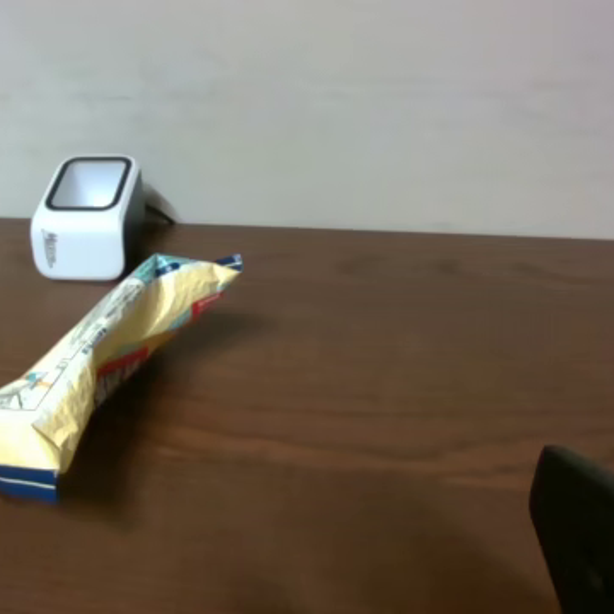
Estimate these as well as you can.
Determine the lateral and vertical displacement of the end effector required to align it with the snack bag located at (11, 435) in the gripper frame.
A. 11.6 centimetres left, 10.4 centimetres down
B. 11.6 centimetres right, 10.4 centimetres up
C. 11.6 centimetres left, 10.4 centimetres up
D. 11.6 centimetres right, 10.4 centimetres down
A
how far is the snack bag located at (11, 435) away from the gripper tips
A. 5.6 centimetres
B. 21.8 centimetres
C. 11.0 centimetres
B
